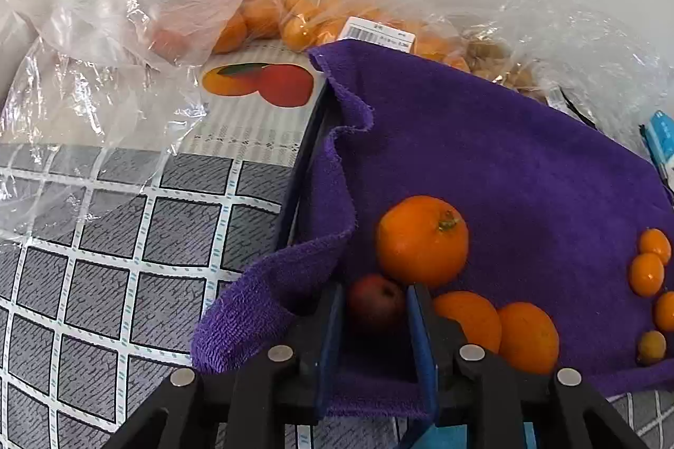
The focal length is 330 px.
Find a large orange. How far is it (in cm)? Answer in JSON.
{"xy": [422, 237], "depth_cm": 12.9}
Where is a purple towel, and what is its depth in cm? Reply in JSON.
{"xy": [557, 206], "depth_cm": 21.1}
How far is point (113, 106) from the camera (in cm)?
13.7
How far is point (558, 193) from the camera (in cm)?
21.9
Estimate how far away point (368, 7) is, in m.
0.235
